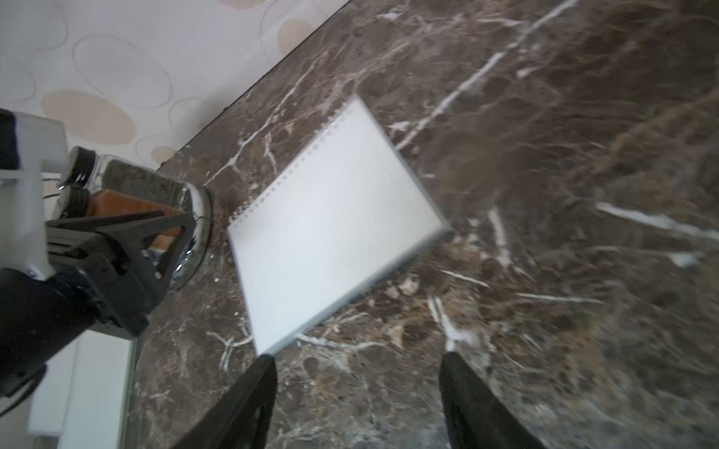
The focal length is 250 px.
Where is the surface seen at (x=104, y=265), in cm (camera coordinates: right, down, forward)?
(-16.0, 2.5, 15.8)

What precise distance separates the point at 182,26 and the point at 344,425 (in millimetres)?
458

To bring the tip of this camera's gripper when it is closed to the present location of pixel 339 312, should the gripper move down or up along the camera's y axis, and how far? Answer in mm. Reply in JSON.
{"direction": "down", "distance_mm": 21}

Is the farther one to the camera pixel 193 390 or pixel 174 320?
pixel 174 320

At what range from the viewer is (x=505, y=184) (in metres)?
0.175

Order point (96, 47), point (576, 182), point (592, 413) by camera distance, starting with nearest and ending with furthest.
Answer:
1. point (592, 413)
2. point (576, 182)
3. point (96, 47)

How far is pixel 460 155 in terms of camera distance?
0.639 ft

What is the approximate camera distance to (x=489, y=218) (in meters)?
0.175

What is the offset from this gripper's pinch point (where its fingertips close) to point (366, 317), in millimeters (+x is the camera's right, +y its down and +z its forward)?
(7, 21, 109)

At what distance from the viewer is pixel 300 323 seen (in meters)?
0.233

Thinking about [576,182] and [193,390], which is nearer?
[576,182]

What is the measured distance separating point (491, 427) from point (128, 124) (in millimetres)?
588

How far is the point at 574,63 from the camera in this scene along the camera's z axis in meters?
0.170

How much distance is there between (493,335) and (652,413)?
0.071 metres

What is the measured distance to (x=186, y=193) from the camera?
34.5cm

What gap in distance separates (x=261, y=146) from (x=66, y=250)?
207 millimetres

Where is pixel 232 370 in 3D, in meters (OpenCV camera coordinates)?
(-0.131, 0.145, 0.263)

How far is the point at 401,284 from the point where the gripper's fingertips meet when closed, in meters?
0.106

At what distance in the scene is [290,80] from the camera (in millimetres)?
324

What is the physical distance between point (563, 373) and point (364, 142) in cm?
21.0

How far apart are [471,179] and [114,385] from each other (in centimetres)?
53.4

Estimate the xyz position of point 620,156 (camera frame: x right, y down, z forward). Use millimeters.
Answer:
(155, -36, 148)

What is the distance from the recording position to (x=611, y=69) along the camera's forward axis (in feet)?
0.521

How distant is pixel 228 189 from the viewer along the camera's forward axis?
338mm

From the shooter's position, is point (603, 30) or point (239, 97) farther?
point (239, 97)

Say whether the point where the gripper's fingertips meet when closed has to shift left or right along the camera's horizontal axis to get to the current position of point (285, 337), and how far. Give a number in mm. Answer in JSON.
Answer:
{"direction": "left", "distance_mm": 68}

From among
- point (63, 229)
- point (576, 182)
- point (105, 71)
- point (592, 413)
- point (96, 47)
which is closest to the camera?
point (592, 413)
